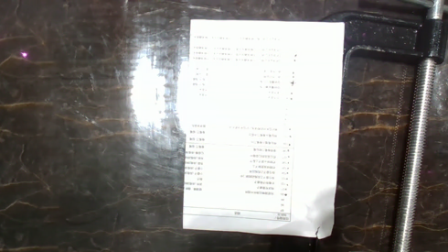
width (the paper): 15.5 centimetres.
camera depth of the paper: 41.5 centimetres.
